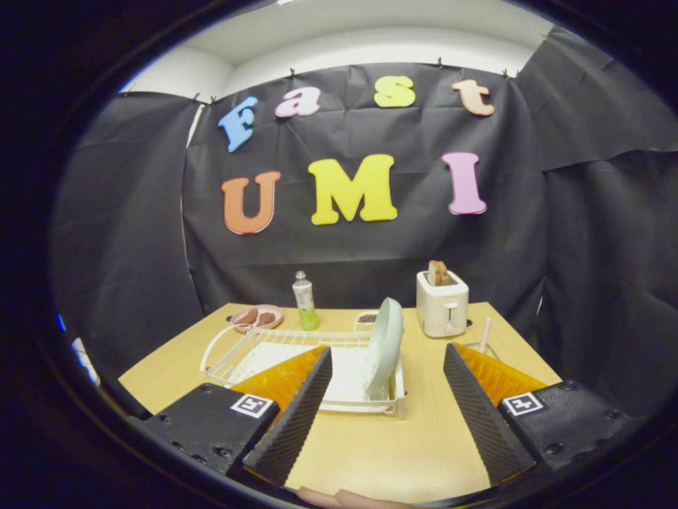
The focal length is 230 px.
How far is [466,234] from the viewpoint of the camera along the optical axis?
30.78 inches

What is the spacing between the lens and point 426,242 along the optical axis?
2.673 ft

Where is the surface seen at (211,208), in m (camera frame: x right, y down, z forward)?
(-0.635, -0.249, 0.957)

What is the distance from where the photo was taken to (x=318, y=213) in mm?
874

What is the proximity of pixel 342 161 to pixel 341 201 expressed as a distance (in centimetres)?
18.4

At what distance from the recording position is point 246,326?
679 mm

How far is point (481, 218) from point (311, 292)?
71.1 cm

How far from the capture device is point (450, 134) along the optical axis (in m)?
0.723

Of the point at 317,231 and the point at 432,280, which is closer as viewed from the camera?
the point at 432,280

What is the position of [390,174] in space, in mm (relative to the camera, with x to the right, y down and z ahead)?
(181, -352, 801)

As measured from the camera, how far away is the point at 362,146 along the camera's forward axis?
80.1 cm

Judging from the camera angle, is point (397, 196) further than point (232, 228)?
No

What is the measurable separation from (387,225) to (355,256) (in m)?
0.179

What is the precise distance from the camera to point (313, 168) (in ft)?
2.788

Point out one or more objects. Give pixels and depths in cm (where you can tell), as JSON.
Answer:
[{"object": "wooden table", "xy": [384, 439]}, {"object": "white toaster", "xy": [441, 304], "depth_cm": 52.3}, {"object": "pale green plate", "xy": [384, 346]}, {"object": "white wire dish rack", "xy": [263, 350]}, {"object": "green bottle", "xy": [304, 302], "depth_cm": 68.8}, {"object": "small tray", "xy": [366, 320], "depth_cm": 69.2}]

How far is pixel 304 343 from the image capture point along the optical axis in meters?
0.583

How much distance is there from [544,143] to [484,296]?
0.881m

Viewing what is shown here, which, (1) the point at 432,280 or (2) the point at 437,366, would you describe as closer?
(2) the point at 437,366
